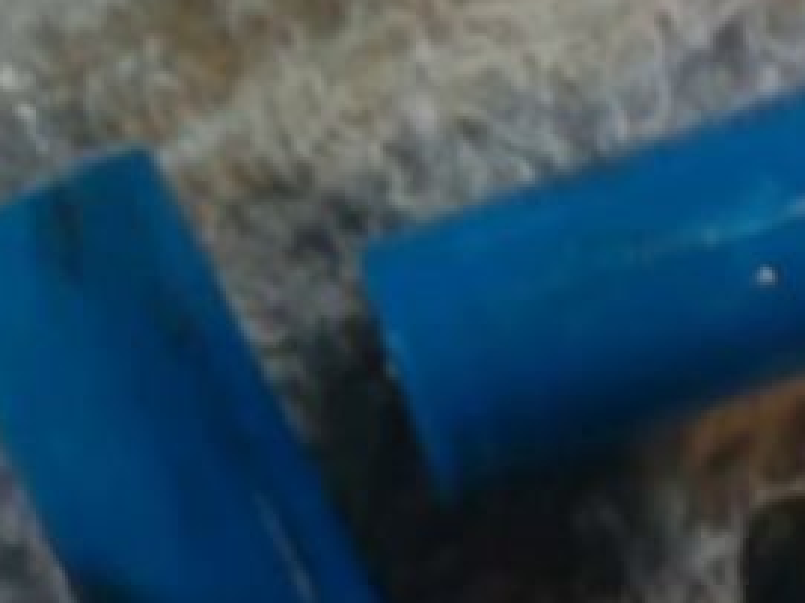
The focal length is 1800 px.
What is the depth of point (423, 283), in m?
0.119
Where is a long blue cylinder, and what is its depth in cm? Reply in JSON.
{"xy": [764, 253], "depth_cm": 11.8}
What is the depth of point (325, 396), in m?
0.131
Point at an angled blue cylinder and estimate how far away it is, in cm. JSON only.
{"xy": [167, 476], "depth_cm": 11.8}
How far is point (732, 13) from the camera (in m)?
0.131
